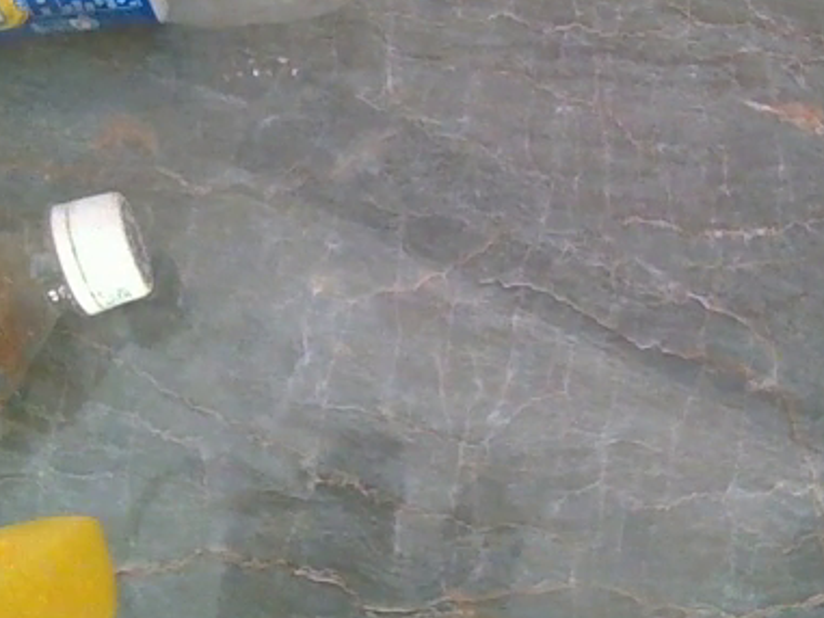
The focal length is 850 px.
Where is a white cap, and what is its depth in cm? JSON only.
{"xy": [98, 243], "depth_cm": 21.6}
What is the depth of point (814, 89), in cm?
32.4
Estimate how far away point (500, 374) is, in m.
0.272
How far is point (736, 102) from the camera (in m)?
0.316
